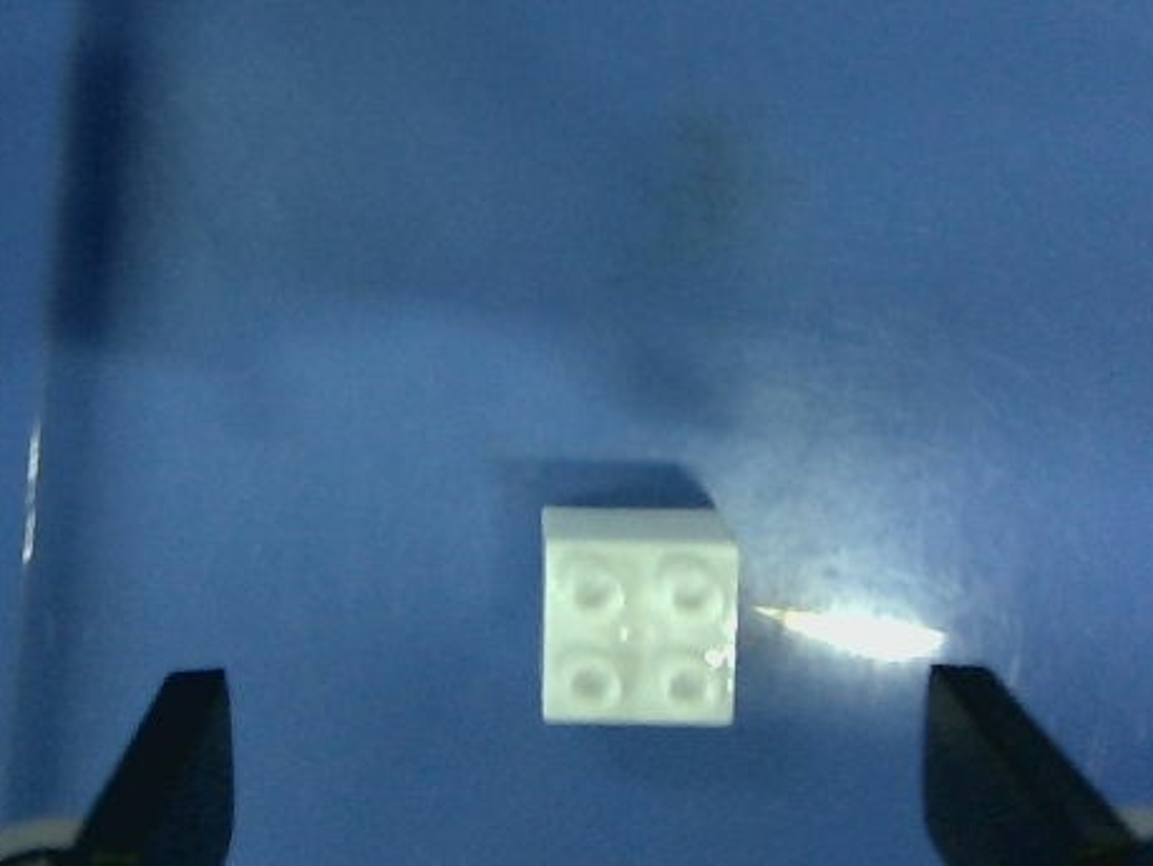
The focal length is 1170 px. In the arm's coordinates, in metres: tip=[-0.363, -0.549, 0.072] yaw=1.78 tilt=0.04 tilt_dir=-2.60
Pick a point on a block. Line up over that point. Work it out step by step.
Block: pixel (640, 582)
Spot straight below the gripper: (565, 554)
Gap right in the image ≈ 0.013 m
Gap up in the image ≈ -0.005 m
Image right, in the arm's axes = (cos(yaw), sin(yaw)) = (cos(1.78), sin(1.78)) = (-0.208, 0.978)
Image up, in the arm's axes = (-sin(yaw), cos(yaw)) = (-0.978, -0.208)
Move = gap right · image right + gap up · image up = 0.013 · (-0.208, 0.978) + (-0.005) · (-0.978, -0.208) = (0.002, 0.014) m
Goal = tip + move = (-0.363, -0.549) + (0.002, 0.014) = (-0.361, -0.535) m
Length of the move = √(0.002² + 0.014²) = 0.014 m
Lined up already (within 0.02 m)? 0.014 < 0.02, so yes
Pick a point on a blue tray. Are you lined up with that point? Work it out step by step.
Blue tray: pixel (426, 104)
Spot straight below the gripper: (565, 554)
Gap right in the image ≈ -0.026 m
Gap up in the image ≈ 0.085 m
Image right, in the arm's axes = (cos(yaw), sin(yaw)) = (cos(1.78), sin(1.78)) = (-0.208, 0.978)
Image up, in the arm's axes = (-sin(yaw), cos(yaw)) = (-0.978, -0.208)
Move = gap right · image right + gap up · image up = -0.026 · (-0.208, 0.978) + 0.085 · (-0.978, -0.208) = (-0.078, -0.043) m
Goal = tip + move = (-0.363, -0.549) + (-0.078, -0.043) = (-0.441, -0.592) m
Length of the move = √((-0.078)² + (-0.043)²) = 0.089 m
Lined up (within 0.02 m)? 0.089 ≥ 0.02, so no
